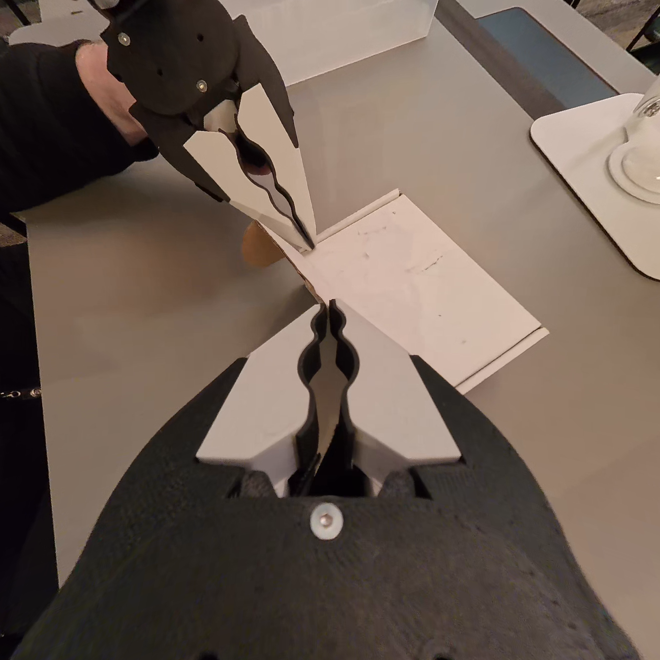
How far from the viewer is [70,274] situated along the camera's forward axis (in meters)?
0.274

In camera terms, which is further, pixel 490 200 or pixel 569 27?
pixel 569 27

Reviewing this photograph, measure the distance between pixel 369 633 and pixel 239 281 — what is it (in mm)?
264

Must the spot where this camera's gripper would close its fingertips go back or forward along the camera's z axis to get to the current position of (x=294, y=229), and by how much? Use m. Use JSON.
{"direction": "forward", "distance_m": 0.046}

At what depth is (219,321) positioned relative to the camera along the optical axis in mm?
256

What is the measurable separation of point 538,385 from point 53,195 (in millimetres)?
511

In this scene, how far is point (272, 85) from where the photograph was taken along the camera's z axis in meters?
0.174

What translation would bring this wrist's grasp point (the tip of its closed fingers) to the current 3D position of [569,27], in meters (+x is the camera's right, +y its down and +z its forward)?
(0.329, -0.402, 0.229)

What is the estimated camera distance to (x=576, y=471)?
0.691 feet

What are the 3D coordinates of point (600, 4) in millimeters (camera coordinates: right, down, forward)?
(1605, -1929, 1641)

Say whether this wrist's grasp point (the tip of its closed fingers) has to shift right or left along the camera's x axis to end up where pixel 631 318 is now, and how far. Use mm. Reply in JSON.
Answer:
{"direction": "right", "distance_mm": 270}

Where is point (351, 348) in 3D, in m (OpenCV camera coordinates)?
(0.008, 0.007, 0.099)

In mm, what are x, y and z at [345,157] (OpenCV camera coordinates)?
(18, -197, 316)

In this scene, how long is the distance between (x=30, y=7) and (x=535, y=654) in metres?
3.153

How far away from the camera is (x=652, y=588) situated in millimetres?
187

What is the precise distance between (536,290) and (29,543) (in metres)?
0.541

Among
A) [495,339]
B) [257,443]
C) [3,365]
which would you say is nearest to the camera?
[257,443]

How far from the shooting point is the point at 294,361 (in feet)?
0.302

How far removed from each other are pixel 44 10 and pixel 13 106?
0.672 metres

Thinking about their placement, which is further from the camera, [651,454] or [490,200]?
[490,200]

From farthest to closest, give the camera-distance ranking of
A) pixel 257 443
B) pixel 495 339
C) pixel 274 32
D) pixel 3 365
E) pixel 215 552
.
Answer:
pixel 274 32 → pixel 3 365 → pixel 495 339 → pixel 257 443 → pixel 215 552

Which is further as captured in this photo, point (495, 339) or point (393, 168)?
point (393, 168)

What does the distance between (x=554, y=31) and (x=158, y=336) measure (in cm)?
63.6

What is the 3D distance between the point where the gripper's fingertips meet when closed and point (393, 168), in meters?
0.239

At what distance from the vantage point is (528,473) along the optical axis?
0.201 ft

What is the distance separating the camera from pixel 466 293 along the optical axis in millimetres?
192

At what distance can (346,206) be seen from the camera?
0.966ft
